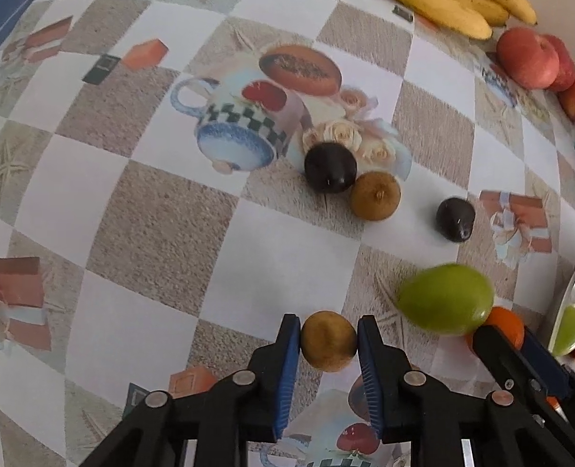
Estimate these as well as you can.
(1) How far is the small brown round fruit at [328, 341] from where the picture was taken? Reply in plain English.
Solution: The camera sees the small brown round fruit at [328, 341] at a depth of 0.109m.
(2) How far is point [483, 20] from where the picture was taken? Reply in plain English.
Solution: The camera sees point [483, 20] at a depth of 0.178m.
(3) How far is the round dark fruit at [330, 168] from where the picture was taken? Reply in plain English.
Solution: The camera sees the round dark fruit at [330, 168] at a depth of 0.133m.
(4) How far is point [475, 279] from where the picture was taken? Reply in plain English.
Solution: The camera sees point [475, 279] at a depth of 0.122m.
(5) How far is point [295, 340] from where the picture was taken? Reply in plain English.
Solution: The camera sees point [295, 340] at a depth of 0.104m.
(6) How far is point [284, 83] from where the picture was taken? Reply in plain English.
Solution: The camera sees point [284, 83] at a depth of 0.159m.
